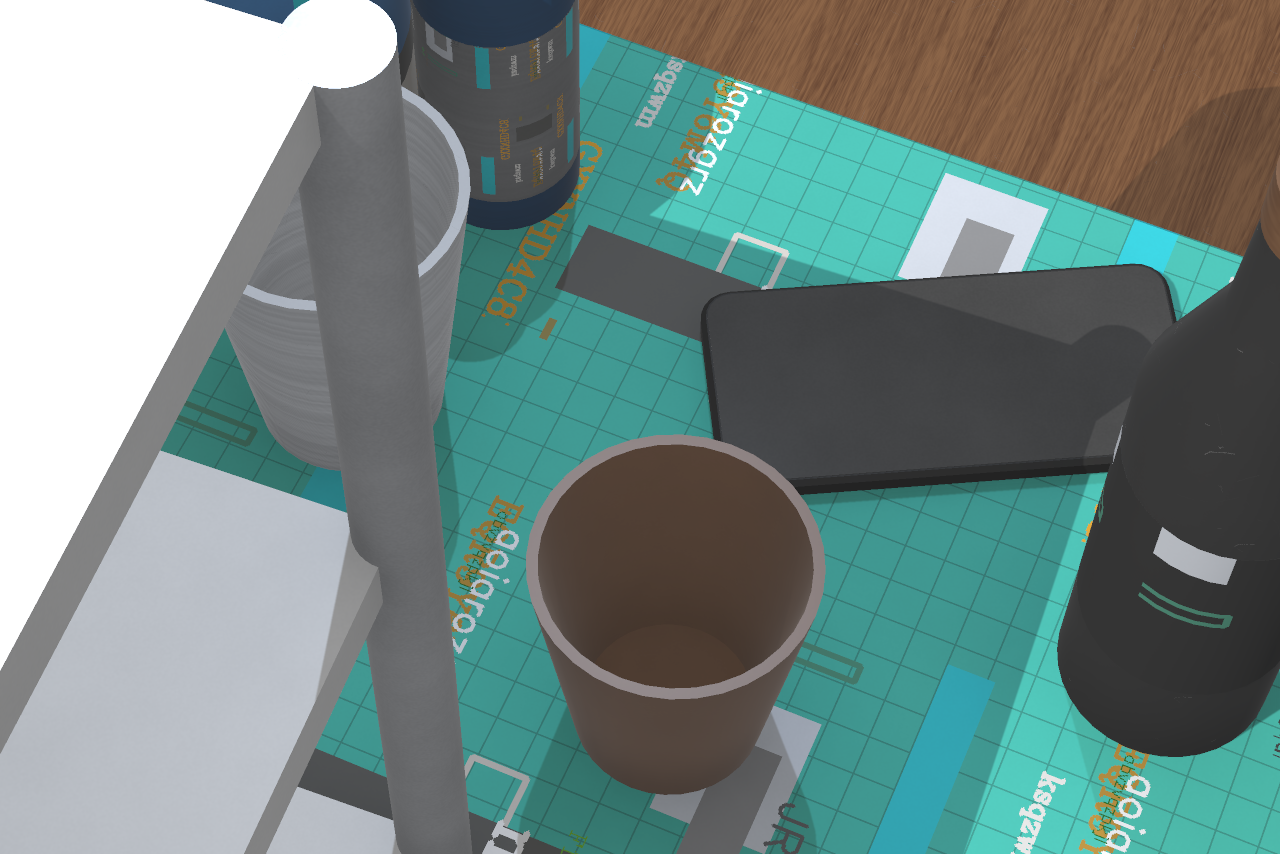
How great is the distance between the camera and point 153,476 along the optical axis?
63.1 cm

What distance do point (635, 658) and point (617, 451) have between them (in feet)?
0.273

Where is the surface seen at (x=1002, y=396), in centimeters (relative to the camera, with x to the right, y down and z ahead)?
(10.6, -0.9, 85.1)

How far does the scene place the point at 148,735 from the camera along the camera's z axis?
0.600 metres

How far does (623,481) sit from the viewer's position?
2.495 ft

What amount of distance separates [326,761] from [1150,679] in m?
0.225

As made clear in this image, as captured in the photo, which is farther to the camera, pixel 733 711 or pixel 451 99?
pixel 451 99

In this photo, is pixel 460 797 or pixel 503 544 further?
pixel 503 544

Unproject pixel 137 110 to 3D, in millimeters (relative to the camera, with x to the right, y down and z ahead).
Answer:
(-82, -52, 473)

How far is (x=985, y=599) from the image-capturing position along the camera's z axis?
2.711ft

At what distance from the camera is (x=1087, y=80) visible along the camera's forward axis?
2095 millimetres

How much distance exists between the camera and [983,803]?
794 mm

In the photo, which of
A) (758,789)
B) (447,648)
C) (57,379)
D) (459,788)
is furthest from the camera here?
(758,789)

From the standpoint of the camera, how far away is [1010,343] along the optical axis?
2.824ft

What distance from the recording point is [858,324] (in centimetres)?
86.4

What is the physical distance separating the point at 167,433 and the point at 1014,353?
441 mm

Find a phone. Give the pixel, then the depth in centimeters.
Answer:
[932,374], 85.5 centimeters

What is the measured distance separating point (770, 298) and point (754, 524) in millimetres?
120
